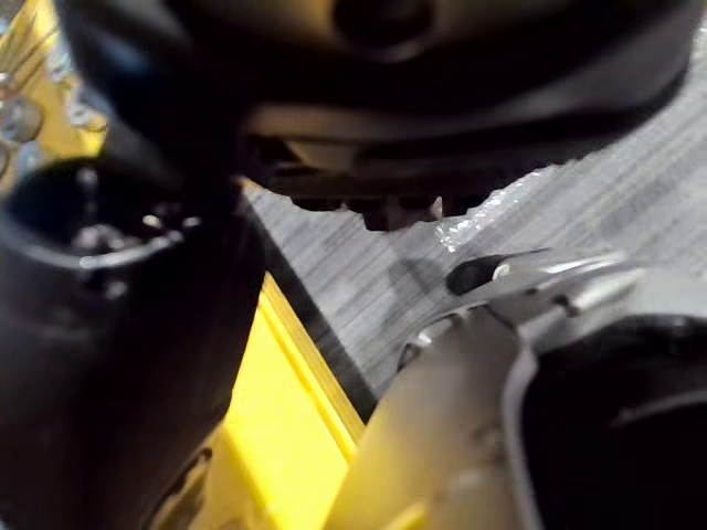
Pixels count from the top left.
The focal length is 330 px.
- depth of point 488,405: 5.3 inches
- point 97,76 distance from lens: 1.6 inches
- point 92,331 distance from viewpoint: 1.6 inches
